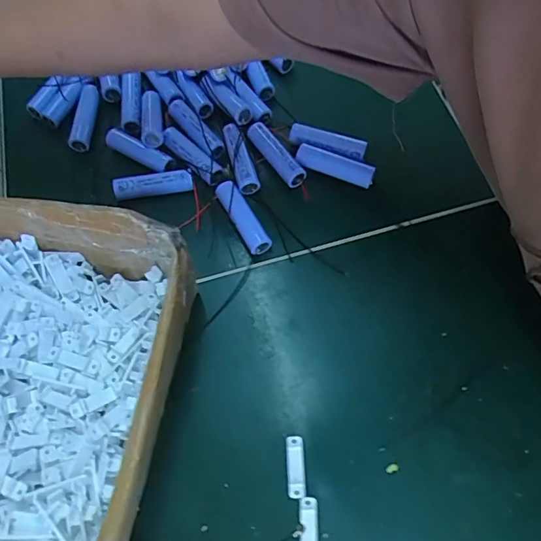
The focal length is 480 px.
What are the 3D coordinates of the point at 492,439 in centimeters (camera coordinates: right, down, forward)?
(14.6, 11.0, 31.5)

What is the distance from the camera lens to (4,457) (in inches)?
11.23

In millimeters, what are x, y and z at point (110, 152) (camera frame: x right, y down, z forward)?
(-138, -102, 417)

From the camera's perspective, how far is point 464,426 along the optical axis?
1.050 ft

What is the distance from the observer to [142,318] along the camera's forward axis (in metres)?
0.329

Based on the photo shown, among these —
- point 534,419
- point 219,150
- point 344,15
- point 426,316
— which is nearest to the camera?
point 344,15

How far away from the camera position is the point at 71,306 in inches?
13.27

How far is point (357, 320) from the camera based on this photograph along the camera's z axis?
0.358 m

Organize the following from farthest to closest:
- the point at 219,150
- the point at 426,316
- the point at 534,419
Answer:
the point at 219,150 → the point at 426,316 → the point at 534,419

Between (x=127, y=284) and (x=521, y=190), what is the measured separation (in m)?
0.253

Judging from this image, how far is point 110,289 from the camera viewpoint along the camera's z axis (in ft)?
1.134

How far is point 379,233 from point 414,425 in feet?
0.481

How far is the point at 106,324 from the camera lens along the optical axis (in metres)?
0.332

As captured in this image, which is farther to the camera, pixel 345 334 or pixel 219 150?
pixel 219 150

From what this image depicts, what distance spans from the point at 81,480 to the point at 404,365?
0.721ft

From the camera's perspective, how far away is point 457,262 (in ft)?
1.204

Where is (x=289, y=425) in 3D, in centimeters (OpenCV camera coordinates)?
(1.3, 10.5, 32.6)

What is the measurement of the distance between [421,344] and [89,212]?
0.245m

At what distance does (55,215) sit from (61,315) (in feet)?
0.228

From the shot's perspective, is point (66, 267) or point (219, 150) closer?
point (66, 267)

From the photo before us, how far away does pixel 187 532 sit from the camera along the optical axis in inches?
11.91

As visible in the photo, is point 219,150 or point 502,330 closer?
point 502,330

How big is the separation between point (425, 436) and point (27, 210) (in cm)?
30.2
